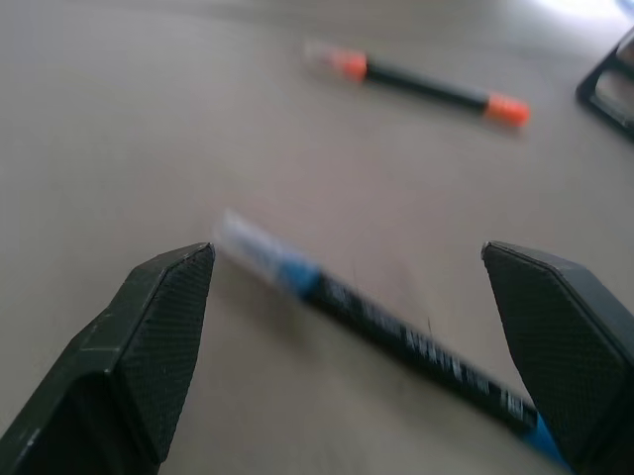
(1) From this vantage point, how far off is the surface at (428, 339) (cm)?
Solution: approx. 12.0cm
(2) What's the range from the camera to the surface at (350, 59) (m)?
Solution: approx. 0.201m
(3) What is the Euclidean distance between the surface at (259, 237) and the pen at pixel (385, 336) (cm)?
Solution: approx. 4.9cm
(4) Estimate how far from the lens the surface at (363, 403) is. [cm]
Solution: approx. 11.2cm
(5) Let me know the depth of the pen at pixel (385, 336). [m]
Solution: approx. 0.118m
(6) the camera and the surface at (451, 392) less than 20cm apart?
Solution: yes
